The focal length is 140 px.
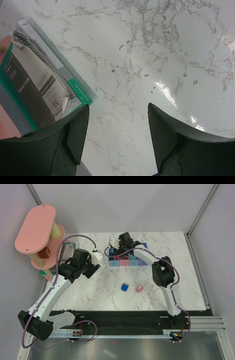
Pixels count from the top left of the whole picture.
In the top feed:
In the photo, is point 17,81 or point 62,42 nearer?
point 62,42

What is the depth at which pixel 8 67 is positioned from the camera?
453mm

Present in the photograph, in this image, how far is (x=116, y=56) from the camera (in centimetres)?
35.7

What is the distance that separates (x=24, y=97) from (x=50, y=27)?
0.227m

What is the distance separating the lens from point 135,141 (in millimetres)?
384

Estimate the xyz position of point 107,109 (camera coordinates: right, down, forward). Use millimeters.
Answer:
(-32, 56, 396)

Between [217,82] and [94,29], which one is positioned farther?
[94,29]

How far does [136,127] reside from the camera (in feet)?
1.229

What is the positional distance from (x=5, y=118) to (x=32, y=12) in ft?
1.094

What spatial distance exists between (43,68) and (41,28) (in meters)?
0.141

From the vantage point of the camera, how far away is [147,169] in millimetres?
387

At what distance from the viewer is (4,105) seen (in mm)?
478

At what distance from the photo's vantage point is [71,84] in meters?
0.374

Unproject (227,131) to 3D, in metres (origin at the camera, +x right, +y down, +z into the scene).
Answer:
(0.226, 0.090, 0.298)

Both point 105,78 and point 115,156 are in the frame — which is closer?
point 105,78

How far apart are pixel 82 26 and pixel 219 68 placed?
331 millimetres

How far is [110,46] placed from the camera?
0.357m
